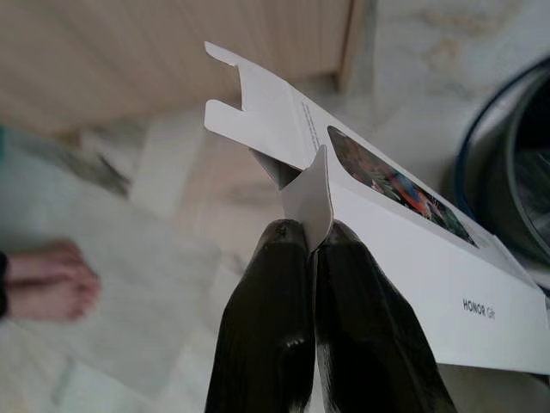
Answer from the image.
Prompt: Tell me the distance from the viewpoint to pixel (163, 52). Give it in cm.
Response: 47.3 centimetres.

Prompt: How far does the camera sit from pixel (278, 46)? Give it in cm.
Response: 51.2 centimetres.

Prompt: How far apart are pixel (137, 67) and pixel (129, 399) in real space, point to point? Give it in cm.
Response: 61.0 centimetres.

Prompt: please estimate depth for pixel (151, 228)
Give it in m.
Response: 0.723 metres.

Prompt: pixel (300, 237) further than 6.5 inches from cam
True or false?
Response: False.

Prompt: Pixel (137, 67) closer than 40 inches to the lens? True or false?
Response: True.

